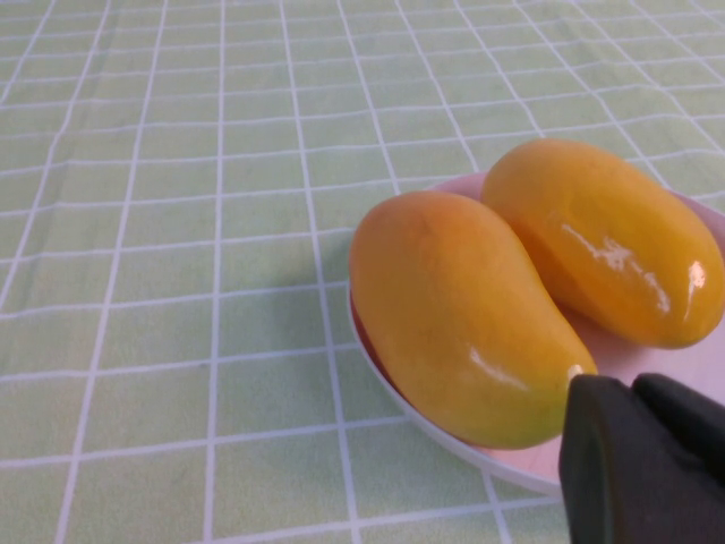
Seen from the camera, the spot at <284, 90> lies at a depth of 459 millimetres.
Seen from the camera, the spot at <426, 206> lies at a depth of 249 millimetres.
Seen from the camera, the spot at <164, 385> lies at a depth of 273 millimetres.
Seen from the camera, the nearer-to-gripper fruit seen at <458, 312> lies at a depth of 212 millimetres.
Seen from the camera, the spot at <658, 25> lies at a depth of 525 millimetres.
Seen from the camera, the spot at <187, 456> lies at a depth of 249 millimetres.
